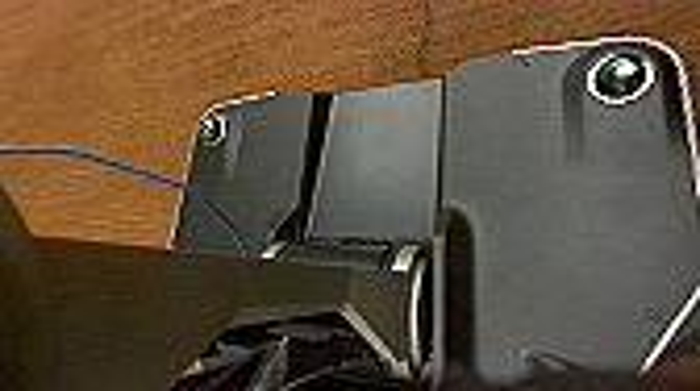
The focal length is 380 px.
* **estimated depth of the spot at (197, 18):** 101.8 cm.
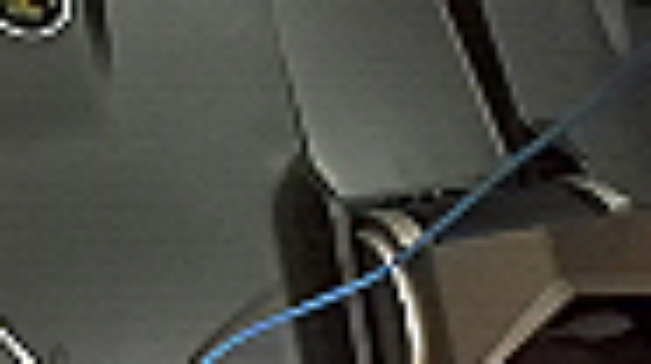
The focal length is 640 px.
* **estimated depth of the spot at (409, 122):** 51.7 cm.
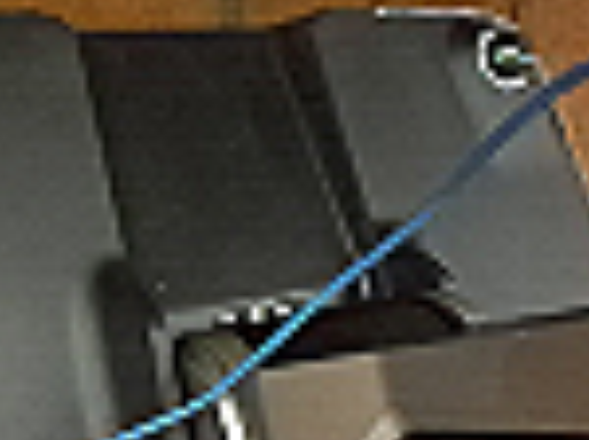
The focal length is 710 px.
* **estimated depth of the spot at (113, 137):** 49.8 cm.
